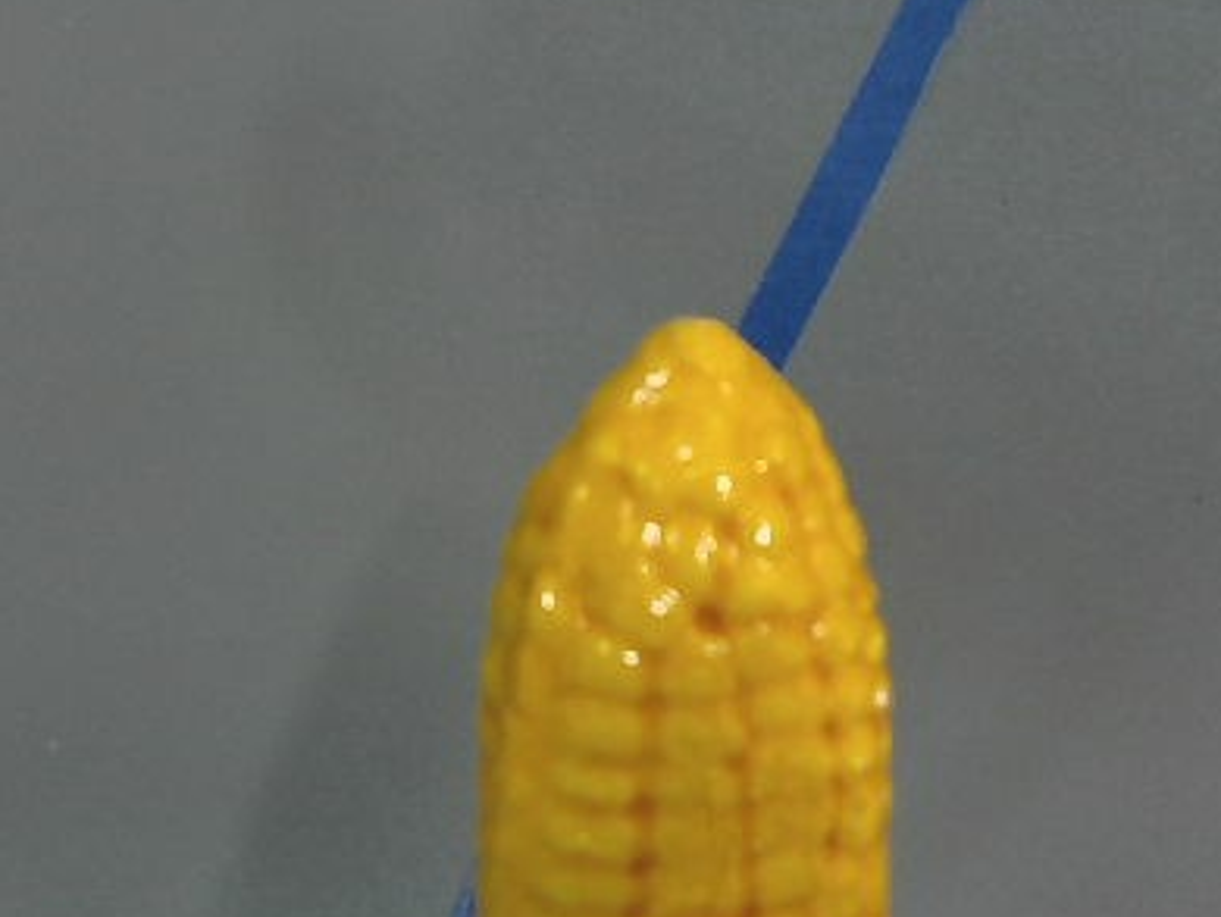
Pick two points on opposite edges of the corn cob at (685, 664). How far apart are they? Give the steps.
Real size ≈ 3.8 cm
Edge pixels: (485, 661), (882, 668)
Size in the image = √((882 - 485)² + (668 - 661)²) = 397 px
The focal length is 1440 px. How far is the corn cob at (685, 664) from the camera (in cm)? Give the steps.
Distance from the camera = focal length · real size / size in the image = 1440 · 3.8 / 397 = 13.8 cm
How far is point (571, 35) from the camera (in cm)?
24.3
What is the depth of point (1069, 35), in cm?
23.5
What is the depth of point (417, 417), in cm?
24.9
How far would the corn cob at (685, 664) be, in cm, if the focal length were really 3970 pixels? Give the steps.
Distance from the camera = focal length · real size / size in the image = 3970 · 3.8 / 397 = 38.0 cm
